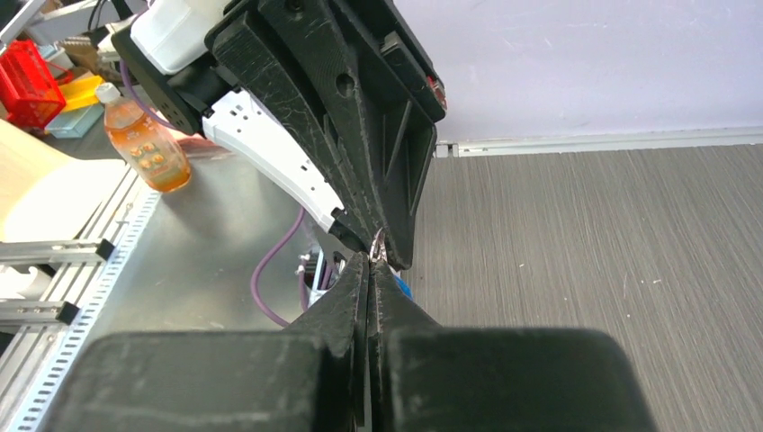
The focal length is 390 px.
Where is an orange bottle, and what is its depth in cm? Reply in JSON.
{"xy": [144, 139], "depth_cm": 64.1}
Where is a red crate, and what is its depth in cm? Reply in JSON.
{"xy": [28, 85], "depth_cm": 226.3}
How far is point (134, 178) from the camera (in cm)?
78.1
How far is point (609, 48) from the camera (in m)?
0.594
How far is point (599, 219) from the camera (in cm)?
56.7
